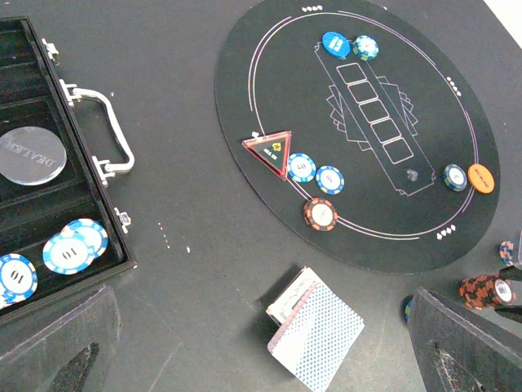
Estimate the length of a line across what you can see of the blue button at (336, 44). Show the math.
Physical size ~ 4.9 cm
Opposite edges: (323, 34), (348, 54)
Size in pixels = sqrt((348 - 323)**2 + (54 - 34)**2) = 32 px
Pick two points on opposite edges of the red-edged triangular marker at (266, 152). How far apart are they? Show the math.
Physical size ~ 5.0 cm
Opposite edges: (249, 151), (288, 155)
Size in pixels = sqrt((288 - 249)**2 + (155 - 151)**2) = 39 px
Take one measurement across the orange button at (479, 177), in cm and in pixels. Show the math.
Physical size ~ 5.0 cm
Opposite edges: (469, 167), (492, 189)
Size in pixels = sqrt((492 - 469)**2 + (189 - 167)**2) = 32 px
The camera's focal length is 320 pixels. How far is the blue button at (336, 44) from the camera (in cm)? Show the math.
Distance from the camera = focal length * physical size / size in pixels = 320 * 4.9 / 32 = 49.0 cm
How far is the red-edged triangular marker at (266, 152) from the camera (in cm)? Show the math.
Distance from the camera = focal length * physical size / size in pixels = 320 * 5.0 / 39 = 41.0 cm
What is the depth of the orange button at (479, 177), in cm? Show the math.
Distance from the camera = focal length * physical size / size in pixels = 320 * 5.0 / 32 = 50.0 cm
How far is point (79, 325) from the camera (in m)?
0.077
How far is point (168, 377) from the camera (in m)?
0.297
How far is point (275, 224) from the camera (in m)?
0.379
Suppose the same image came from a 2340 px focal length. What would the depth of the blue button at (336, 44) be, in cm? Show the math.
Distance from the camera = focal length * physical size / size in pixels = 2340 * 4.9 / 32 = 358.3 cm
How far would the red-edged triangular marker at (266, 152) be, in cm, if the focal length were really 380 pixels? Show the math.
Distance from the camera = focal length * physical size / size in pixels = 380 * 5.0 / 39 = 48.7 cm
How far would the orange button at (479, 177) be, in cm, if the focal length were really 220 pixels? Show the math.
Distance from the camera = focal length * physical size / size in pixels = 220 * 5.0 / 32 = 34.4 cm
